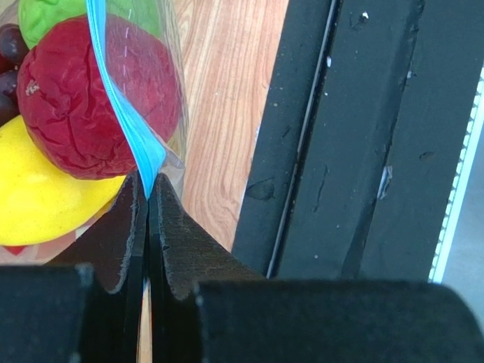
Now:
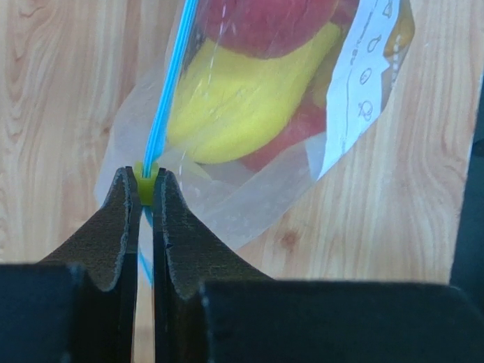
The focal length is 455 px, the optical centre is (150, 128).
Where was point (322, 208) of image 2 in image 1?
hidden
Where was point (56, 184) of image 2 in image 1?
out of view
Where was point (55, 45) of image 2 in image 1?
out of view
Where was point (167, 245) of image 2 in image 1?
on the gripper
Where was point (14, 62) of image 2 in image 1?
out of view
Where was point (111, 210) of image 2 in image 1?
on the gripper
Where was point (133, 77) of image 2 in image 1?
out of view
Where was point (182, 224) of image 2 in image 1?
on the gripper
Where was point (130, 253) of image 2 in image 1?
on the gripper
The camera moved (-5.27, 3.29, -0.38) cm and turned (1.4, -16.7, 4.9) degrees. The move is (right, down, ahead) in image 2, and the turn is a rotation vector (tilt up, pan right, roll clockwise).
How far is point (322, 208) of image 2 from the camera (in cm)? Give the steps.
Match in image 1: hidden, so can't triangulate
Depth ≈ 35.3 cm
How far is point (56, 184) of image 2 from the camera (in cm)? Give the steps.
Match in image 1: out of view, so can't triangulate
Depth ≈ 41.8 cm
